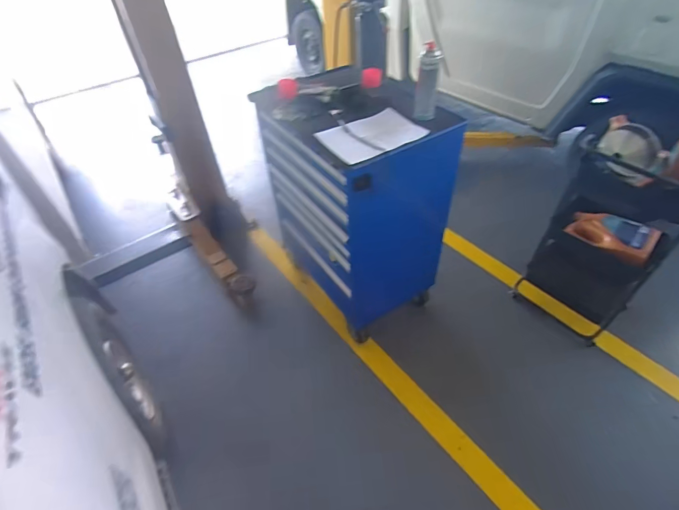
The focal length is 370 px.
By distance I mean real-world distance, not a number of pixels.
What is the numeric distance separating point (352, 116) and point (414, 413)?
117.6 cm

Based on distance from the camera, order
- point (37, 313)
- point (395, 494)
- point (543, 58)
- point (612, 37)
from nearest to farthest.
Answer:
point (37, 313), point (395, 494), point (612, 37), point (543, 58)

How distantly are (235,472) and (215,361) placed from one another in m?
0.488

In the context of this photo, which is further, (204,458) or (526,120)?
(526,120)

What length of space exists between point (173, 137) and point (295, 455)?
1.639 m

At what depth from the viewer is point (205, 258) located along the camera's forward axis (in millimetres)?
2012

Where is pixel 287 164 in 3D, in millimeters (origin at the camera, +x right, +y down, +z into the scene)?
(-197, -344, 1415)

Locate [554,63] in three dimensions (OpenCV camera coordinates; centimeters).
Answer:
(119.3, -106.4, 207.9)

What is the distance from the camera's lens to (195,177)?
80.46 inches

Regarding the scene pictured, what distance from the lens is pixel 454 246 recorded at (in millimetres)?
1969

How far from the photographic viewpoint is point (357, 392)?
1670 millimetres

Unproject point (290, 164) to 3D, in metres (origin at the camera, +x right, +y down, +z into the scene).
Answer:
(-0.179, -0.333, 1.379)

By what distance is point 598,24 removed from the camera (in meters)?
1.847

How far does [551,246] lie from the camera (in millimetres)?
1637

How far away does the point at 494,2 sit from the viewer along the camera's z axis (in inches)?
87.63

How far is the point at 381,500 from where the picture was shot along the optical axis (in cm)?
150.5

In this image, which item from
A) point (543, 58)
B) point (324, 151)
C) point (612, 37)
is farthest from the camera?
point (543, 58)

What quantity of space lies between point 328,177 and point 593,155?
37.22 inches

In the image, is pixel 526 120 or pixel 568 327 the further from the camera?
pixel 526 120

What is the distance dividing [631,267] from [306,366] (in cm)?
139.6

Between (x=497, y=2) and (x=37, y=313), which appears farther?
(x=497, y=2)

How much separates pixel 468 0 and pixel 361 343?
86.43 inches

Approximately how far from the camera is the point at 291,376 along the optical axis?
1.781 metres
